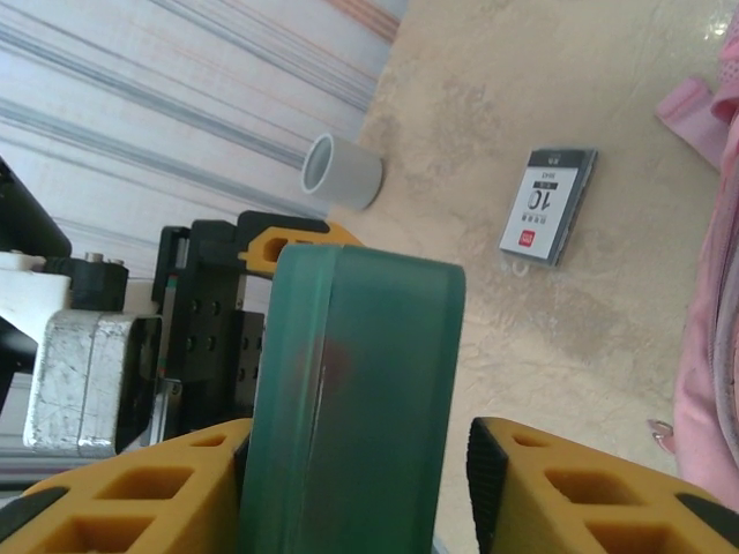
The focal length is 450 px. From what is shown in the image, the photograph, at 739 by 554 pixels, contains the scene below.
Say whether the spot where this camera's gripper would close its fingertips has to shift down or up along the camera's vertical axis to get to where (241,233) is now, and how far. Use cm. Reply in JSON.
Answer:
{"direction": "up", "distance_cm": 5.2}

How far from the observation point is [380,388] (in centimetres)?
6.8

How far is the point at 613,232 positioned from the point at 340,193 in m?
0.297

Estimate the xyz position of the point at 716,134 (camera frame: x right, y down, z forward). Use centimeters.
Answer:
(19.5, -8.0, 25.2)

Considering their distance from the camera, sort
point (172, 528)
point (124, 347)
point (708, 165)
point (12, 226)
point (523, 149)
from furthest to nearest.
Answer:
point (523, 149), point (708, 165), point (12, 226), point (124, 347), point (172, 528)

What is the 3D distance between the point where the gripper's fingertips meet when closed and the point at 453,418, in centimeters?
29.2

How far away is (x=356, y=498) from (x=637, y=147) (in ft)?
1.004

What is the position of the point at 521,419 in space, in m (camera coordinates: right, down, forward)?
(0.105, 0.101, 0.315)

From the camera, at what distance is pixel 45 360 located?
4.59 inches

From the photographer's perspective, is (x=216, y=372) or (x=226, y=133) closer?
(x=216, y=372)

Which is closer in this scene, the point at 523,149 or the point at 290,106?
the point at 523,149

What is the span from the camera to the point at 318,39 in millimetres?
592

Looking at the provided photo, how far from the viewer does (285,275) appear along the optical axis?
71 mm

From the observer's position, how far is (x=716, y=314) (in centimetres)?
18.1

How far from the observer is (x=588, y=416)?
0.276 metres

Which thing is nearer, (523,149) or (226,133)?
(523,149)

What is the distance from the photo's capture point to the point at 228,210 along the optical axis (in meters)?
0.622

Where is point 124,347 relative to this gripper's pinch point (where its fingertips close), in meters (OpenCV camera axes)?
(-0.069, -0.016, 0.029)

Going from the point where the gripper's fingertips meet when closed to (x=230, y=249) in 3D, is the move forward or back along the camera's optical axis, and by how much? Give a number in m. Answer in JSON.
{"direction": "forward", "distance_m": 0.076}

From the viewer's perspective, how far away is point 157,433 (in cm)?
16.6

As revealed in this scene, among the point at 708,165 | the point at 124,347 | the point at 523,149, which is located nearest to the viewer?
the point at 124,347

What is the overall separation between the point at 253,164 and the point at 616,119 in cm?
45.2

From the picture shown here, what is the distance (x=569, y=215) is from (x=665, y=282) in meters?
0.077

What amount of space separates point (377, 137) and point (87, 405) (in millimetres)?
511

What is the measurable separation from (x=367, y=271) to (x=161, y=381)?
13.4 centimetres

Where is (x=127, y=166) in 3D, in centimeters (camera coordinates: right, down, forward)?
(-29.9, -13.4, 54.9)

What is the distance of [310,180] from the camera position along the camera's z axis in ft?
1.762
